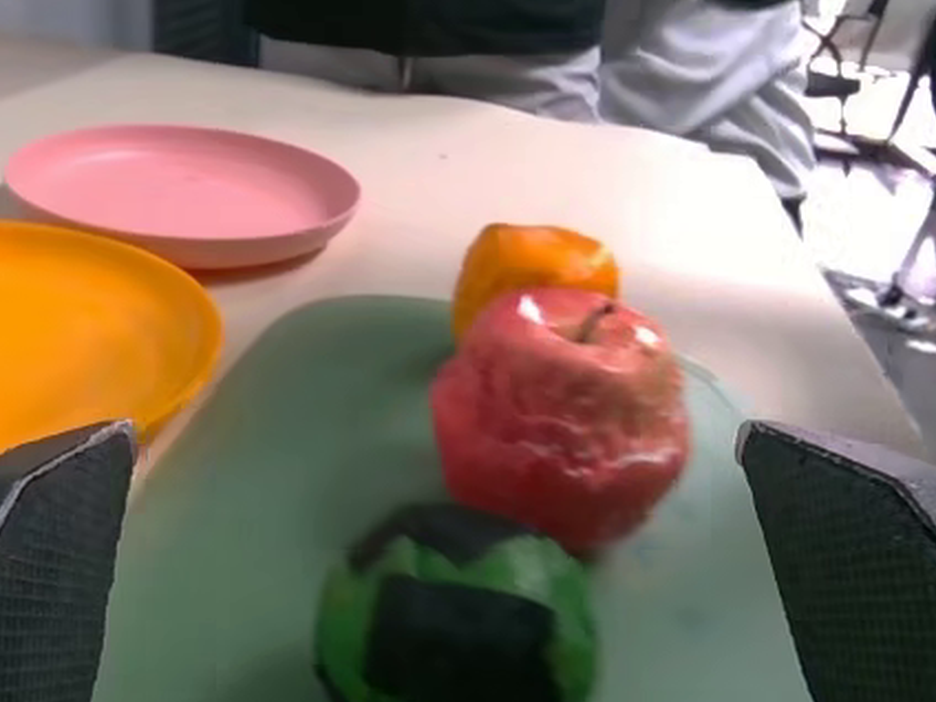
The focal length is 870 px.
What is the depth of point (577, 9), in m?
0.844
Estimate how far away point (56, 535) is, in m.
0.079
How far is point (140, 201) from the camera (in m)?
0.494
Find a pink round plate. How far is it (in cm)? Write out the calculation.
Pixel: (204, 197)
Edges: (8, 181), (351, 212)
Size in the image = √((351 - 8)² + (212 - 181)²) = 344 px
Actual size ≈ 18.8 cm
Depth = focal length · actual size / size in the image = 870 · 18.8 / 344 = 47.5 cm
